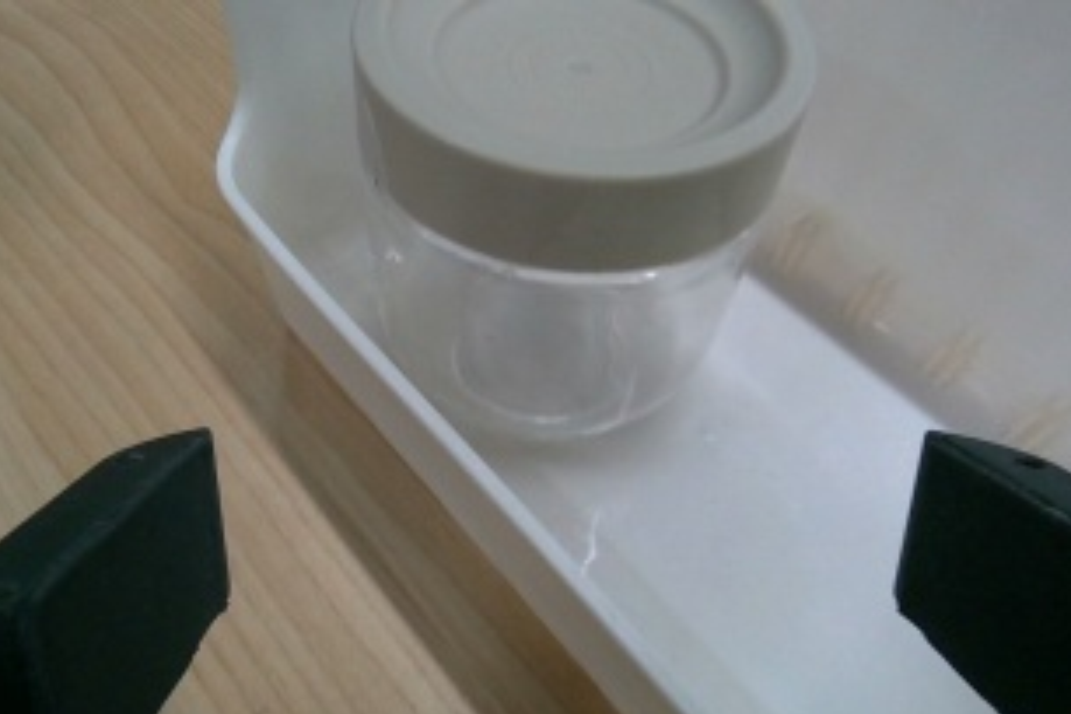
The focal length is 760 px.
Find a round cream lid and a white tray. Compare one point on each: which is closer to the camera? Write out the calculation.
Round cream lid: pixel (579, 124), depth ~ 12.1 cm
White tray: pixel (992, 288), depth ~ 17.8 cm
Comparison: 12.1 < 17.8
Closer: round cream lid
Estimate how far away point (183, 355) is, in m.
0.199
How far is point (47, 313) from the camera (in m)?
0.205
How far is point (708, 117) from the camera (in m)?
0.122
